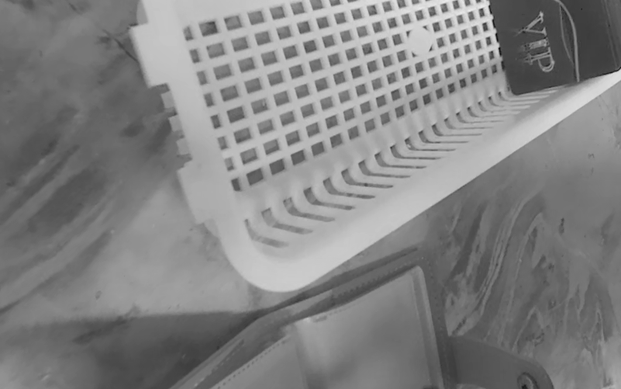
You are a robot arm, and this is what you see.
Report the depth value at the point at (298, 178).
0.201 meters
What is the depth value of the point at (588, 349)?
0.320 meters
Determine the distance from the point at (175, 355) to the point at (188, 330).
0.008 meters
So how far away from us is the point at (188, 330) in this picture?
0.179 meters
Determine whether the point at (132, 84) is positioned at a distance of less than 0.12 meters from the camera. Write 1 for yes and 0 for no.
0
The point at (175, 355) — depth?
0.177 meters
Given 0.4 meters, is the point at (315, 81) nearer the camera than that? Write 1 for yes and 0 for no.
1
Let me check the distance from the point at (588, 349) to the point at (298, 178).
0.234 meters
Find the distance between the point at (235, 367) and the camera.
0.186 meters
